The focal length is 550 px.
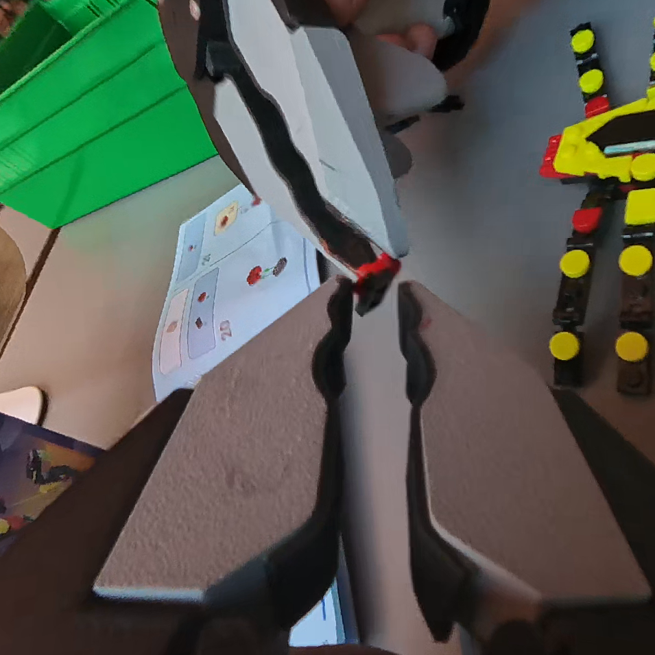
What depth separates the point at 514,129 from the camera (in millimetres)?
221

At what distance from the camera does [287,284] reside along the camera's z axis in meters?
0.257

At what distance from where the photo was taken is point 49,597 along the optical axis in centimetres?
6.6

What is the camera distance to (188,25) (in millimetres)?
201

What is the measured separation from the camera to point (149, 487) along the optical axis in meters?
0.079

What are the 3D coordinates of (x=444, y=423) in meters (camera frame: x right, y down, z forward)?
(0.019, 0.015, 0.086)

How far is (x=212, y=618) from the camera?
0.209 ft

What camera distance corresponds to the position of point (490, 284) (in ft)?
0.627

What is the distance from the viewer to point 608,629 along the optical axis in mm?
58

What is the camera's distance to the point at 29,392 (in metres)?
0.366
